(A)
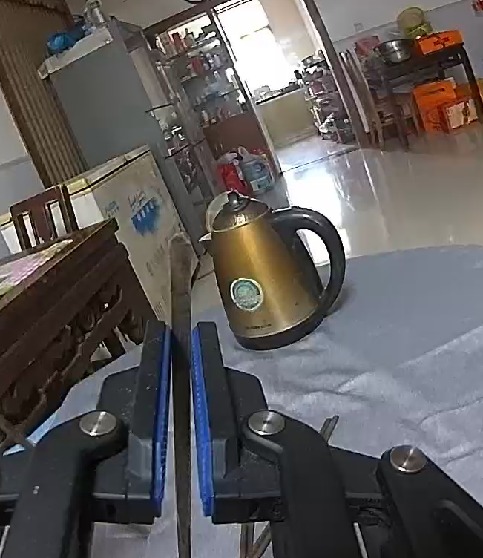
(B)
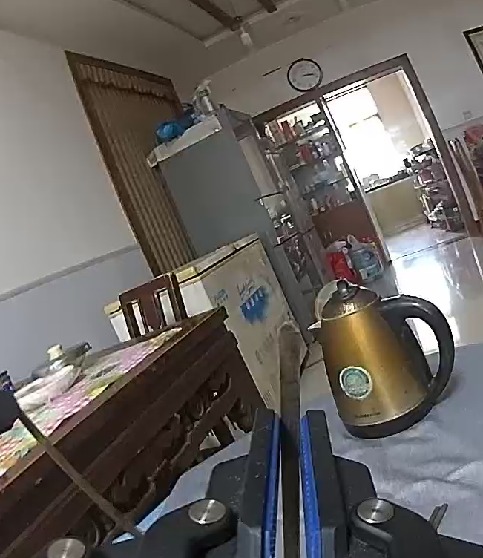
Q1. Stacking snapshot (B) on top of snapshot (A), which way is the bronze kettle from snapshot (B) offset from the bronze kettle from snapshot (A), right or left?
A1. right

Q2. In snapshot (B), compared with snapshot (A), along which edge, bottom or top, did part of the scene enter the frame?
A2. top

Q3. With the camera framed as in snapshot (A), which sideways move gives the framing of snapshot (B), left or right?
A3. left

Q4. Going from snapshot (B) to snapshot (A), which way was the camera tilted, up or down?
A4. down

